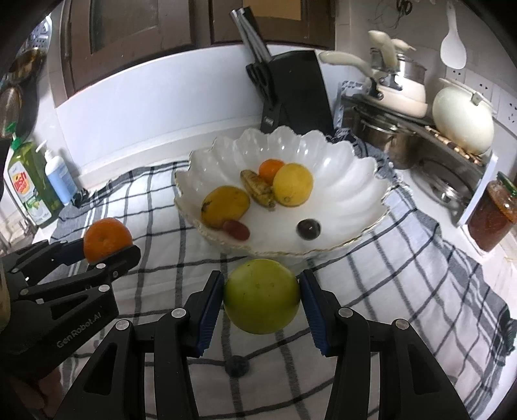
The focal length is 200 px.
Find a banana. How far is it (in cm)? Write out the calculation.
Position in the image: (258, 189)
Opposite edges: (251, 197), (264, 181)
Size in the image = sqrt((264 - 251)^2 + (197 - 181)^2) = 21 px
Real size ≈ 3.0 cm
Distance = focal length * real size / size in the image = 200 * 3.0 / 21 = 28.6 cm
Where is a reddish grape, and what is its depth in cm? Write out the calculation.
Position in the image: (237, 228)
Opposite edges: (224, 223), (248, 237)
Size in the image = sqrt((248 - 224)^2 + (237 - 223)^2) = 28 px
Real size ≈ 3.2 cm
Distance = focal length * real size / size in the image = 200 * 3.2 / 28 = 22.9 cm
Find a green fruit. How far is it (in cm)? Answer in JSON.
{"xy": [261, 296], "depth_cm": 9.7}
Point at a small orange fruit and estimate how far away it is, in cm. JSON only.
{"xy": [270, 170], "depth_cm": 29.6}
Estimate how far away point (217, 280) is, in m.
0.105
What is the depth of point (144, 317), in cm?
17.5
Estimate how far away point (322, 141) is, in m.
0.326
